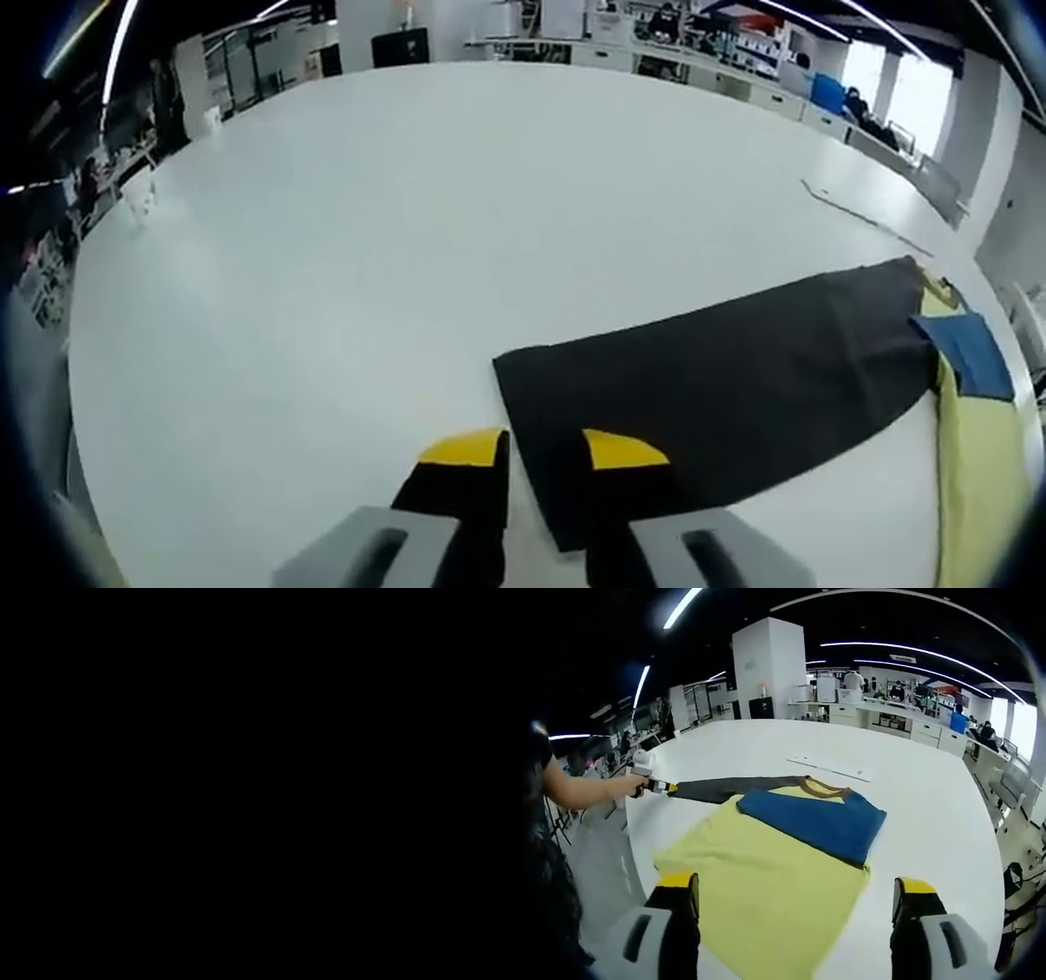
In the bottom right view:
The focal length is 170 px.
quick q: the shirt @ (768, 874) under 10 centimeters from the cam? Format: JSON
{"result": false}
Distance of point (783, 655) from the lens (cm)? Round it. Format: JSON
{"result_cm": 252}
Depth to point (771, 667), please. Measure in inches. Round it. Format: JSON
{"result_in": 95}
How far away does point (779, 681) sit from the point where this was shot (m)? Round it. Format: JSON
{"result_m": 2.63}
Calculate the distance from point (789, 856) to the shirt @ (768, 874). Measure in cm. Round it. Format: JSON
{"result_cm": 4}
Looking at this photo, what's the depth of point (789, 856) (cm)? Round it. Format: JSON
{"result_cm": 27}
